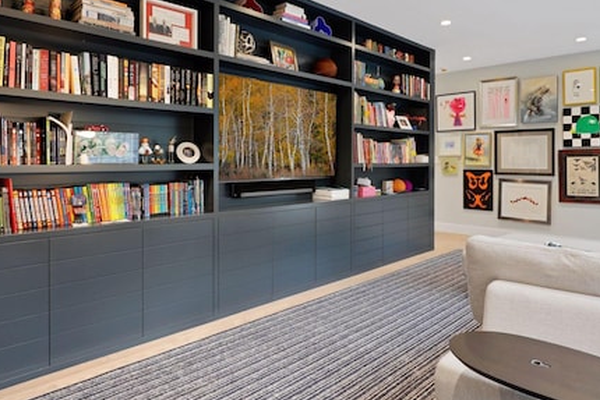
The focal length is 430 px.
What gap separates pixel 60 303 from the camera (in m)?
2.42

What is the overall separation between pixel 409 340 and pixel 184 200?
175 cm

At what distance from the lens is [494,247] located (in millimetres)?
1906

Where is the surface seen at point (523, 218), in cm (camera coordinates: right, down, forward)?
(321, 25, 604)

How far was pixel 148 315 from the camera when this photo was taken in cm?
279

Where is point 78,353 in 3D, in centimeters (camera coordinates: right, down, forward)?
(-123, 84, 252)

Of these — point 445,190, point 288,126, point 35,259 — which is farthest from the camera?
point 445,190

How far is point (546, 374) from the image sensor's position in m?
1.24

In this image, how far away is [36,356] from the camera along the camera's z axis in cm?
238

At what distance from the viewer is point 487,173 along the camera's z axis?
6.37m

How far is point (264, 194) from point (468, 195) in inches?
166

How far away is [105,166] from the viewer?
2.56 m

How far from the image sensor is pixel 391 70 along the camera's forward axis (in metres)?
4.96

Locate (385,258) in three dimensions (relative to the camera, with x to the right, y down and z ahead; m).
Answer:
(0.93, 0.62, 4.66)

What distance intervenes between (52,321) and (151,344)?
1.96ft

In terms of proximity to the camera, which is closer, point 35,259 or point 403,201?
point 35,259

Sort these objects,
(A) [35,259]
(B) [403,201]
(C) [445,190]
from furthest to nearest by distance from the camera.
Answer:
(C) [445,190]
(B) [403,201]
(A) [35,259]

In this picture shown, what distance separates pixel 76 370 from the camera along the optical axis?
8.11ft

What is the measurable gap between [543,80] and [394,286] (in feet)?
12.9

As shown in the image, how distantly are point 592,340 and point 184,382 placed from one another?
185cm

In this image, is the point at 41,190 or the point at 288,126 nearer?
the point at 41,190

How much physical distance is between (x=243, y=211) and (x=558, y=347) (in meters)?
2.26

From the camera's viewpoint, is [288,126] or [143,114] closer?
[143,114]
